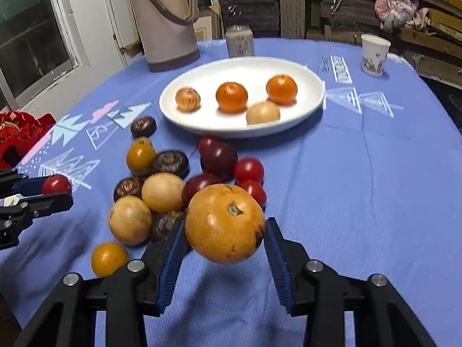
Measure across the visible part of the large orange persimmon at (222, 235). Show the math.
Real size ≈ 4.4 cm
Edge pixels: (217, 263), (232, 185)
Apparent size = √((232 - 217)² + (263 - 185)²) = 79 px
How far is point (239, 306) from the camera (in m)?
0.145
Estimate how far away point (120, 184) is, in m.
0.229
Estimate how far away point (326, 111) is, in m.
0.306
